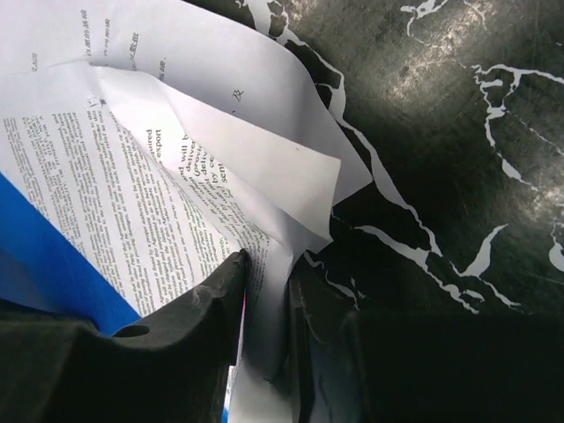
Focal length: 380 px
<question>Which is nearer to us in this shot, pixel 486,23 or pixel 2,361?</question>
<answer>Going with pixel 2,361.</answer>
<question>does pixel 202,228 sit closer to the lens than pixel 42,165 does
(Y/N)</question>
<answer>Y</answer>
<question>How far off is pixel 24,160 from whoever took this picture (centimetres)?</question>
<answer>Approximately 23.7 cm.</answer>
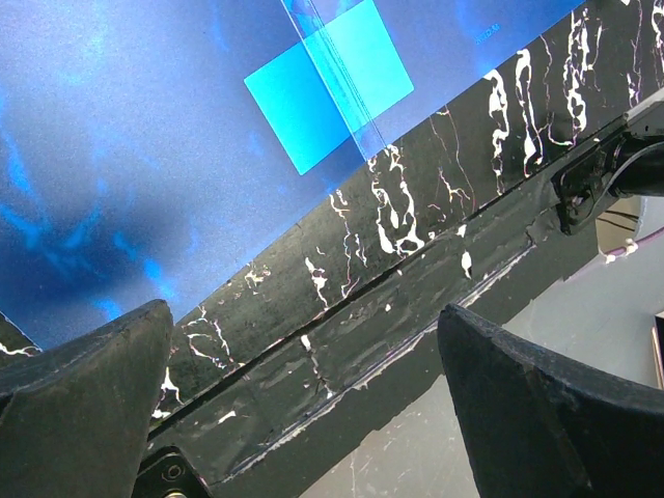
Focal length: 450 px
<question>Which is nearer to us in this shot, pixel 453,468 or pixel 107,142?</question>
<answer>Going with pixel 107,142.</answer>
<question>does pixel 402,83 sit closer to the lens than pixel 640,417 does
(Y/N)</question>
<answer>N</answer>
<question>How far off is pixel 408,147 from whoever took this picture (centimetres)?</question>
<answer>Approximately 35.1 cm.</answer>
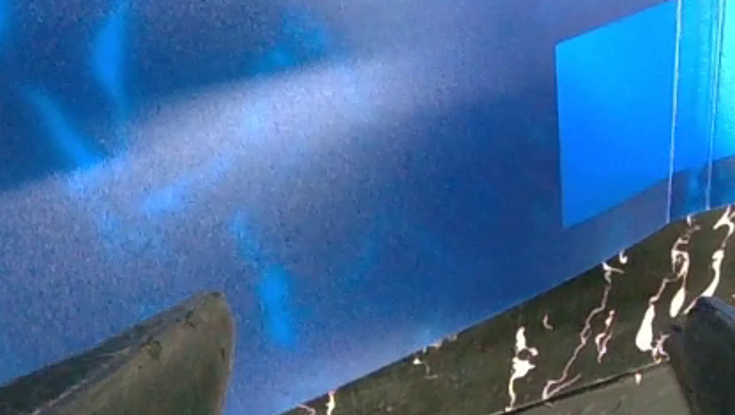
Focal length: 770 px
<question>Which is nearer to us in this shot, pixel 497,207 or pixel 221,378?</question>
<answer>Going with pixel 221,378.</answer>
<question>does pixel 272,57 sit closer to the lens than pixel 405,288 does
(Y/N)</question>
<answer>Y</answer>
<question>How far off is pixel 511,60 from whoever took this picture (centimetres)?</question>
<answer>Approximately 23.2 cm.</answer>
